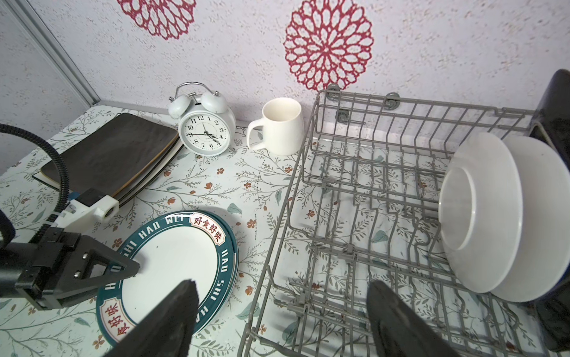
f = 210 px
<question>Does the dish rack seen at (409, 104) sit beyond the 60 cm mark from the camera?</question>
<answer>No.</answer>
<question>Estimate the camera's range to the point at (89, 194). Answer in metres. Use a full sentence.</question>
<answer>The distance from the camera to the point at (89, 194) is 0.320 m.</answer>
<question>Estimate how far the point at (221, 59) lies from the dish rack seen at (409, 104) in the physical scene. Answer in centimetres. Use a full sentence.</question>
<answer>The segment joining the dish rack seen at (409, 104) and the point at (221, 59) has a length of 42.1 cm.</answer>
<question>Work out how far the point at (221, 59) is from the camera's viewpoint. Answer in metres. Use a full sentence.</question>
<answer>The estimated depth of the point at (221, 59) from the camera is 0.480 m.</answer>
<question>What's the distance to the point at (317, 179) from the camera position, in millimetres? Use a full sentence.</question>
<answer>Measured from the camera, the point at (317, 179) is 423 mm away.</answer>
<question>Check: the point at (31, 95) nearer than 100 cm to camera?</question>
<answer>Yes.</answer>
